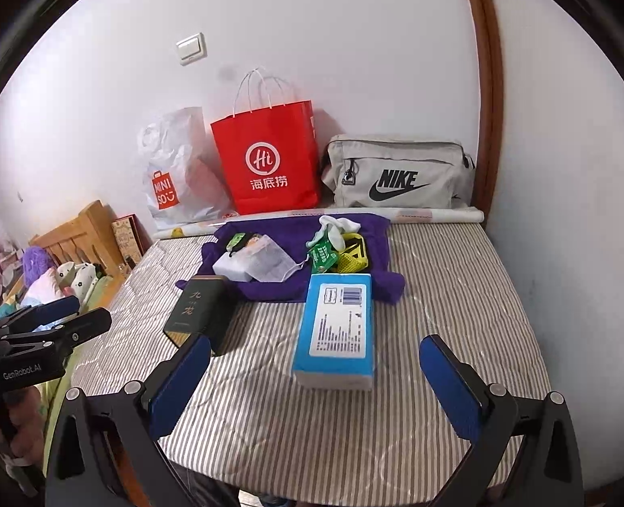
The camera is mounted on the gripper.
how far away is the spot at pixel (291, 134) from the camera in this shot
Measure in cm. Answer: About 51.0 cm.
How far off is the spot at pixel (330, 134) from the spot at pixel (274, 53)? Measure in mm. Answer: About 283 mm.
